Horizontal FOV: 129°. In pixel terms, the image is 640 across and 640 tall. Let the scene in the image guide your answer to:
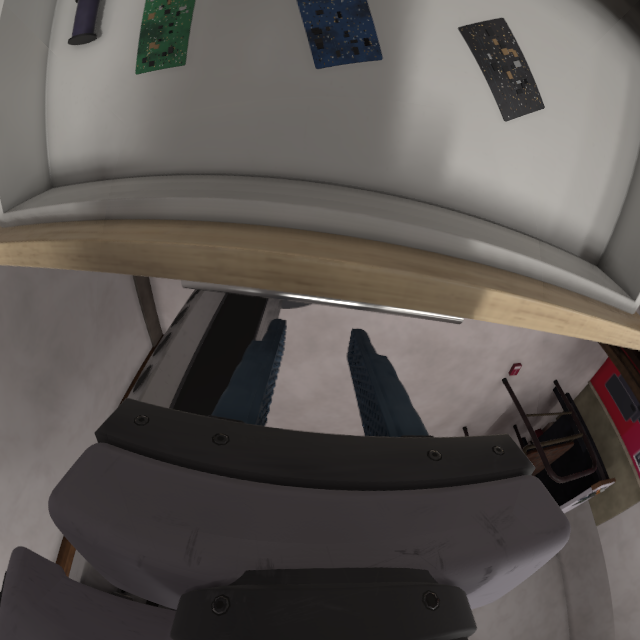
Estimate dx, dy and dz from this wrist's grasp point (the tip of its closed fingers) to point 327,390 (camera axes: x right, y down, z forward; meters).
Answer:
(0.038, 0.329, 1.151)

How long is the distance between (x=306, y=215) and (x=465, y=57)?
149mm

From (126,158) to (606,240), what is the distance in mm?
410

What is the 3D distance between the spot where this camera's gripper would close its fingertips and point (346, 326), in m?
0.91

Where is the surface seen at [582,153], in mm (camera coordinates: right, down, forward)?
(201, -128, 124)

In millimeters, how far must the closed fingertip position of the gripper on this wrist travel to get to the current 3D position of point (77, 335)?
817

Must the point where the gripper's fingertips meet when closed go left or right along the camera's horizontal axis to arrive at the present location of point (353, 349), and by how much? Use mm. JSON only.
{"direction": "right", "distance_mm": 24}

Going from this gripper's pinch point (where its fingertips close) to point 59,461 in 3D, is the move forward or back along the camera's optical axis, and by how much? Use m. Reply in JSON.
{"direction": "forward", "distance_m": 0.291}

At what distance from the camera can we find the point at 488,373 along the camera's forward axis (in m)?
1.26

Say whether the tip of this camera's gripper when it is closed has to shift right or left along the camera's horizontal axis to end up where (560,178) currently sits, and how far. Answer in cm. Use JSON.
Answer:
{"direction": "right", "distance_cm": 18.3}

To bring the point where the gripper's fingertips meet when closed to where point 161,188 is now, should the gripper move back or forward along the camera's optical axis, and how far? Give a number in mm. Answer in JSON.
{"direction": "back", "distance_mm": 78}

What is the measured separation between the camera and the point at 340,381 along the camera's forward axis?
1.31m

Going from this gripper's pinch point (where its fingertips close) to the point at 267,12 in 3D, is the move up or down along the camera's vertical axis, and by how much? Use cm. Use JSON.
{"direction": "up", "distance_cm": 19.4}

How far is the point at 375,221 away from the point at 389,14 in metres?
0.14

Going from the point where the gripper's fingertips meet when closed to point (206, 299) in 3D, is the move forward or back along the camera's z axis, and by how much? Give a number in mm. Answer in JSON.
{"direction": "forward", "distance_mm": 348}

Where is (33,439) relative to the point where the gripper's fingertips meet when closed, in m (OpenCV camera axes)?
(-0.728, 0.291, 0.205)

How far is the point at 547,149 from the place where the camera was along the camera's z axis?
0.13m

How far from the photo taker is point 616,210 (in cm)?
14.2

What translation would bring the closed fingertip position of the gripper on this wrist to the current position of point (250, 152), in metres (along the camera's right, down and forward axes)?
(-0.042, -0.119, -0.054)

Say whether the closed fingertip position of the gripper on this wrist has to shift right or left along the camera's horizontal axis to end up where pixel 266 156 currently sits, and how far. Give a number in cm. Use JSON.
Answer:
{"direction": "left", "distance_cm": 3.1}
